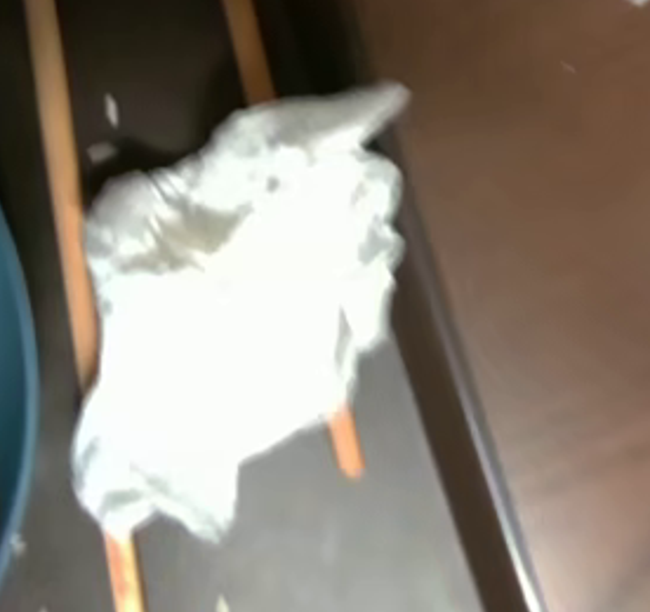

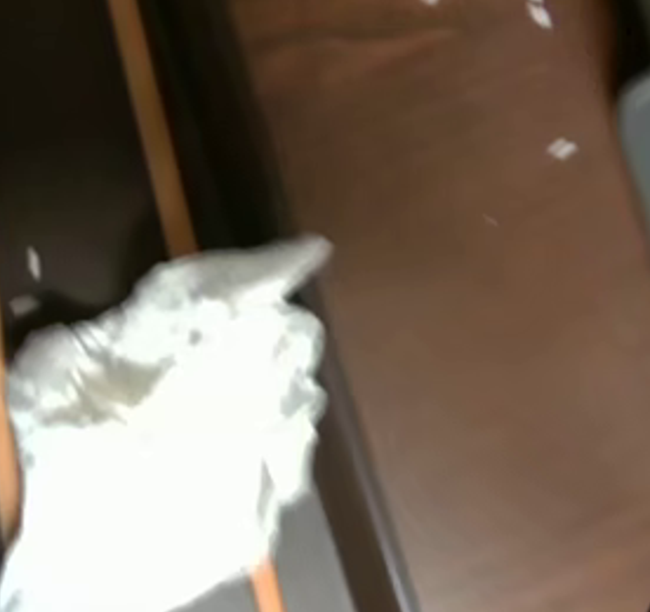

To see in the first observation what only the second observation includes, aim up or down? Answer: up
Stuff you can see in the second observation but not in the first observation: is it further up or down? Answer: up
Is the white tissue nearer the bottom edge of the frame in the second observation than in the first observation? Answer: yes
